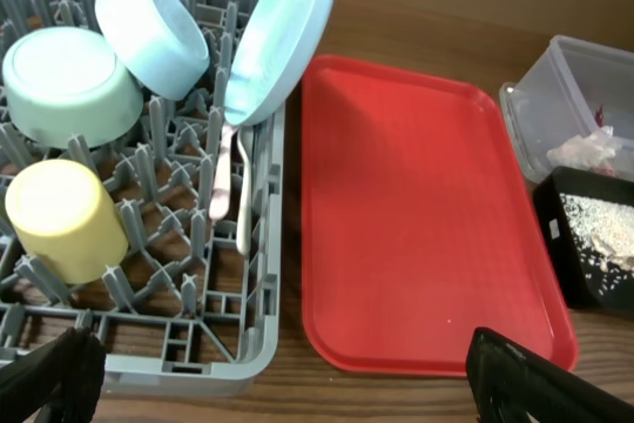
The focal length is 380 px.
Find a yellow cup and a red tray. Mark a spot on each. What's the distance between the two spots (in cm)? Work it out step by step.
Yellow cup: at (59, 203), depth ≈ 24.2 cm
Red tray: at (427, 266), depth ≈ 41.8 cm
Gap across the image ≈ 30.8 cm
Depth gap = 41.8 - 24.2 = 17.6 cm
Distance = √(gap across the image² + depth gap²) = √(30.8² + 17.6²) = 35.5 cm
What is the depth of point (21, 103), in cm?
31.0
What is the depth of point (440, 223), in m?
0.449
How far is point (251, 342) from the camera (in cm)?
29.9
